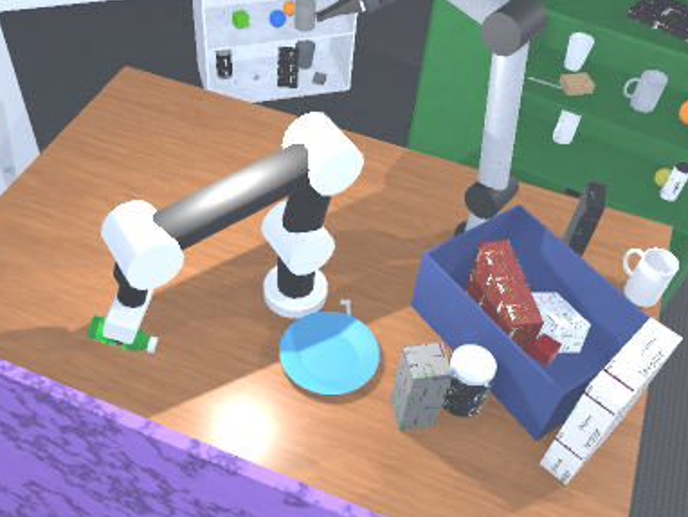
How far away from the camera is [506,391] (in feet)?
4.793

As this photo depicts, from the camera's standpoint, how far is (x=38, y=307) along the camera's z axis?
1.556 meters

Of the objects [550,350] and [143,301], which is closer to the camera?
[143,301]

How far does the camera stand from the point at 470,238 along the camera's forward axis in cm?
158.0

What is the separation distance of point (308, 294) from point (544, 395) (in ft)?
1.682

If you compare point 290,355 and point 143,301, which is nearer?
point 143,301

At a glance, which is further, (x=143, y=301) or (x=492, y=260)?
(x=492, y=260)

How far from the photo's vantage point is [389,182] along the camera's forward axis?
188.2cm

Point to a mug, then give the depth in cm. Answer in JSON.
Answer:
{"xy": [645, 280], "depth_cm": 163.2}

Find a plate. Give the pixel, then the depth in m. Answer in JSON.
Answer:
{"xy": [328, 352], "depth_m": 1.536}

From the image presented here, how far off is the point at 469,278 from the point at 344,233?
30.7cm

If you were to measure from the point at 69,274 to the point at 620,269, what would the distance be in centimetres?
122.5

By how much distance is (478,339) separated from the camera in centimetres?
147.1

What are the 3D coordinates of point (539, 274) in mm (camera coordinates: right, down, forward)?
(416, 36, 1651)

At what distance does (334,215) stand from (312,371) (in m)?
0.442

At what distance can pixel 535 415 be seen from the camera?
1.412m

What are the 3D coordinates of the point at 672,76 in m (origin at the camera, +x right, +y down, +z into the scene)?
(1.048, -0.580, 2.526)

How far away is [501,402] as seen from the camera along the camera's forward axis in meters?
1.492

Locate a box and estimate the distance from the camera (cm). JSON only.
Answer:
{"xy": [561, 321], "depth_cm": 149.4}

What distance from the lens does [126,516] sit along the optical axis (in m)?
1.255
